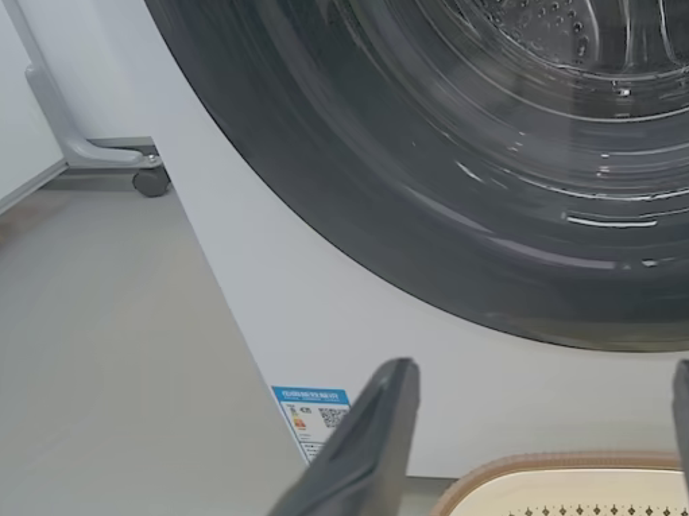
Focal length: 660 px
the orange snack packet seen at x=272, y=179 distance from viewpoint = no orange snack packet visible
